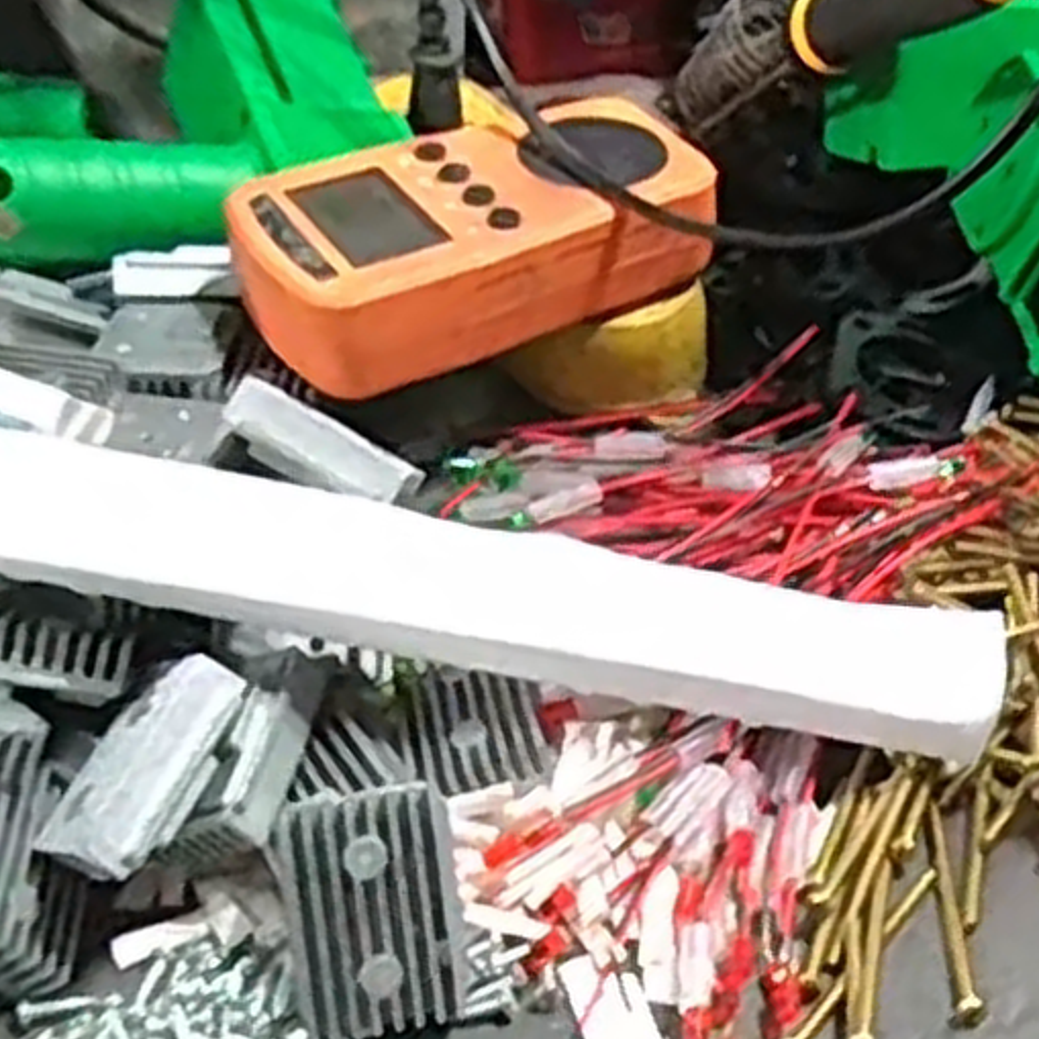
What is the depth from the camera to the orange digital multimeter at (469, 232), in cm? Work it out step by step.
Opposite edges: (243, 306), (717, 185)
Real size parallel to the image plane ≈ 13.4 cm
Size in the image = √((717 − 243)² + (306 − 185)²) = 489 px
Focal length ≈ 1460 px
Distance = focal length × real size ÷ size in the image = 1460 × 13.4 ÷ 489 = 40.0 cm
